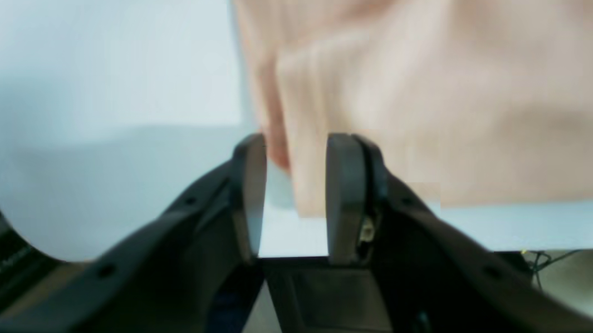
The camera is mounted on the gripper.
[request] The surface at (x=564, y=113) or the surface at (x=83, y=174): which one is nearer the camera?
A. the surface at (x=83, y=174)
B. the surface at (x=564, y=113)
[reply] B
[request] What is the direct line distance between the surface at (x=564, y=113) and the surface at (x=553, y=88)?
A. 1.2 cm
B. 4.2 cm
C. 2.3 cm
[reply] A
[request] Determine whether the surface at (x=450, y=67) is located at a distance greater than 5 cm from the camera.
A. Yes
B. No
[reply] A
